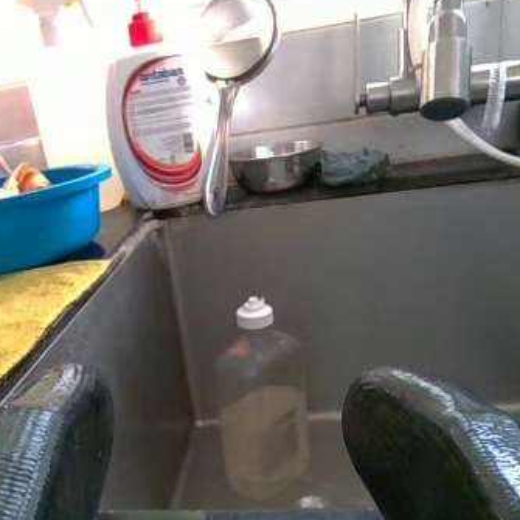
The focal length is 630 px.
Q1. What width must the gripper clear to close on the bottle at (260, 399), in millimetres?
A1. roughly 74 millimetres

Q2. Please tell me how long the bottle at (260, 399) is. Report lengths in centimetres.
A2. roughly 16.7 centimetres

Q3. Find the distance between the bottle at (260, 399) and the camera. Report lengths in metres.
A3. roughly 0.487 metres

